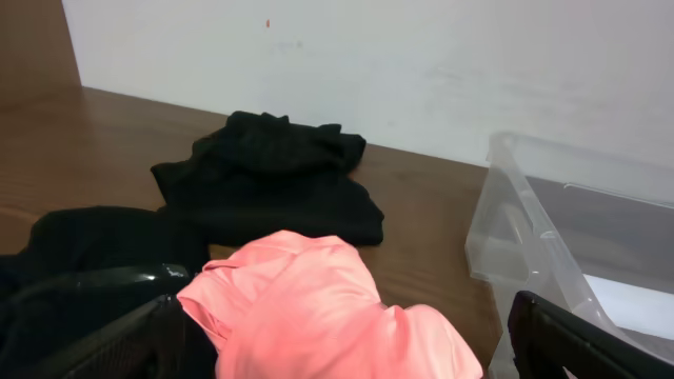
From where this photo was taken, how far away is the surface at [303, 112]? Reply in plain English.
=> The camera sees the surface at [303, 112] at a depth of 60.7 cm.
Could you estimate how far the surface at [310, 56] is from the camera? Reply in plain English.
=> The camera is separated from the surface at [310, 56] by 55.7 cm.
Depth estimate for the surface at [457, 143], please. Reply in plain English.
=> From where the picture was taken, the surface at [457, 143] is about 59.9 cm away.
